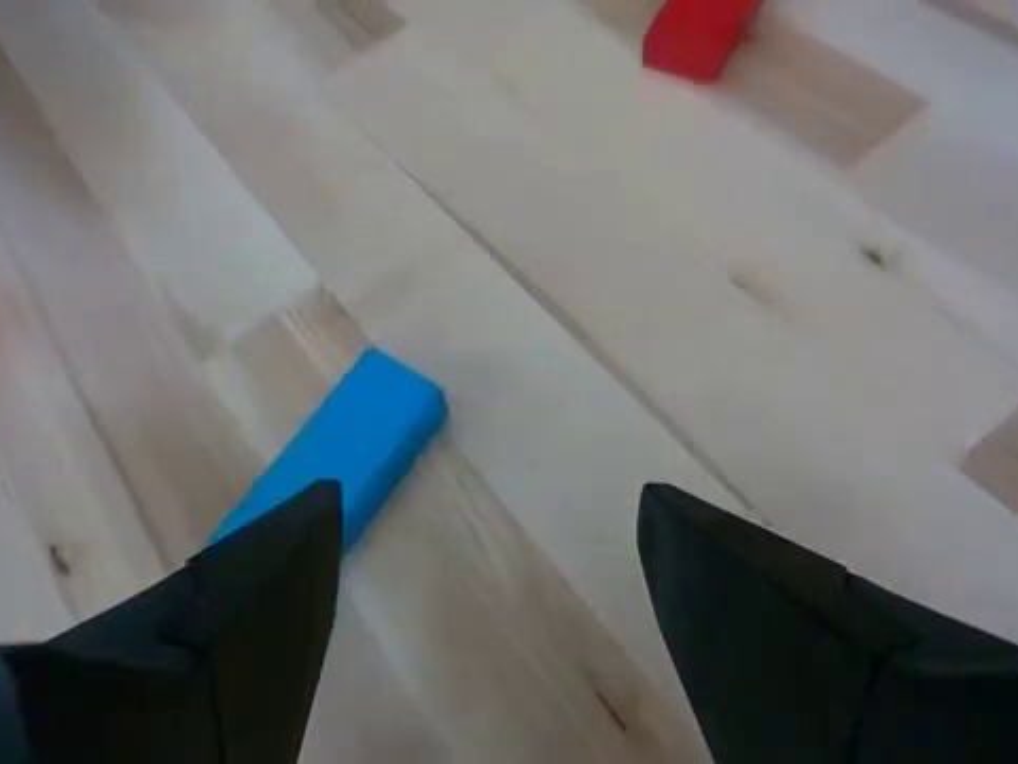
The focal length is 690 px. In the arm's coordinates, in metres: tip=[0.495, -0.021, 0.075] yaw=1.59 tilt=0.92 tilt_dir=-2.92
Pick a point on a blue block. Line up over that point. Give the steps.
Blue block: at (344, 442)
Spot straight below the gripper: (538, 599)
Offset right in the picture: about -0.041 m
Offset up in the picture: about 0.036 m
Picture right, in the arm's axes = (cos(yaw), sin(yaw)) = (cos(1.59), sin(1.59)) = (-0.019, 1.000)
Picture up, in the arm's axes = (-sin(yaw), cos(yaw)) = (-1.000, -0.019)
Move = offset right * picture right + offset up * picture up = -0.041 * (-0.019, 1.000) + 0.036 * (-1.000, -0.019) = (-0.035, -0.042) m
Target = tip + move = (0.495, -0.021) + (-0.035, -0.042) = (0.460, -0.063) m
Length of the move = sqrt((-0.035)^2 + (-0.042)^2) = 0.055 m
Already lined up (within 0.02 m)? 0.055 >= 0.02, so no
